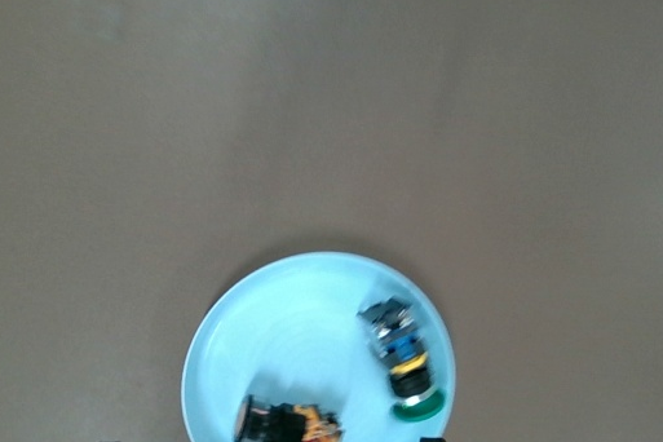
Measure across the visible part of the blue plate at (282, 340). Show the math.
True size ≈ 18.2 cm
Edge pixels: (182, 384), (454, 384)
Apparent size = 454 − 182 = 272 px
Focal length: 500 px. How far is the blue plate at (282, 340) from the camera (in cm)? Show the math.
Distance from the camera = focal length × true size ÷ apparent size = 500 × 18.2 ÷ 272 = 33.5 cm
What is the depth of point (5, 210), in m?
0.314
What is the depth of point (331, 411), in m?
0.355
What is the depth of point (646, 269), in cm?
37.5
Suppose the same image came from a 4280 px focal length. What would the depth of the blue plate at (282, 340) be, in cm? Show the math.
Distance from the camera = focal length × true size ÷ apparent size = 4280 × 18.2 ÷ 272 = 286.4 cm
